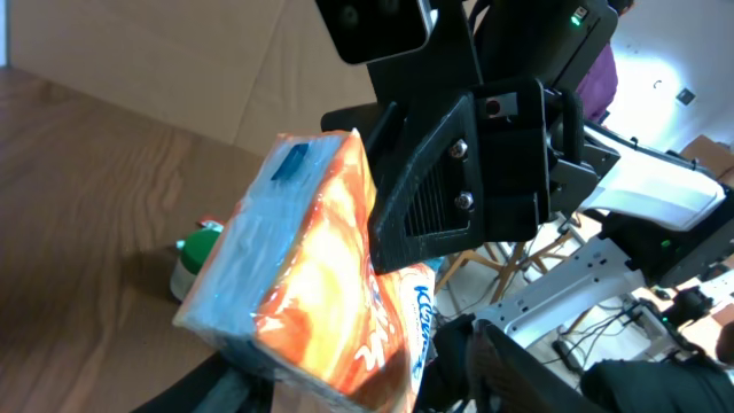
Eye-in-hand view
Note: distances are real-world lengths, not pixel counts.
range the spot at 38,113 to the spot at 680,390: 1810 mm
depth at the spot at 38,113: 633 mm
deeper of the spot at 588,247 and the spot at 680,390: The spot at 680,390
